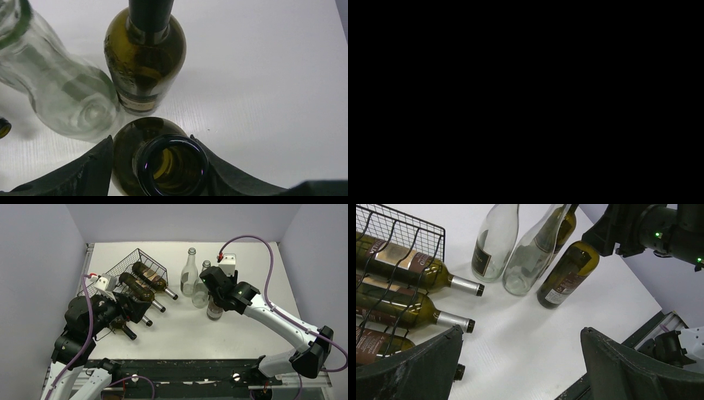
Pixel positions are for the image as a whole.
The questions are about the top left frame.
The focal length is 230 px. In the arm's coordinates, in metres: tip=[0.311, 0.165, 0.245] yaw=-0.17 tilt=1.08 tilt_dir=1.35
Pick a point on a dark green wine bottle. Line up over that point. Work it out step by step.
Dark green wine bottle: pixel (147, 172)
Spot straight below the gripper: (151, 144)
Offset right in the image: about -0.004 m
Offset up in the image: about -0.015 m
Image right, in the arm's axes = (cos(yaw), sin(yaw)) = (cos(-0.17), sin(-0.17)) = (0.986, -0.169)
Image up, in the arm's axes = (-sin(yaw), cos(yaw)) = (0.169, 0.986)
Move = offset right * image right + offset up * image up = -0.004 * (0.986, -0.169) + (-0.015) * (0.169, 0.986) = (-0.006, -0.014) m
Goal = tip + move = (0.311, 0.165) + (-0.006, -0.014) = (0.305, 0.151) m
Distance to move = sqrt((-0.006)^2 + (-0.014)^2) = 0.015 m
Lined up already (within 0.02 m)? 0.015 < 0.02, so yes
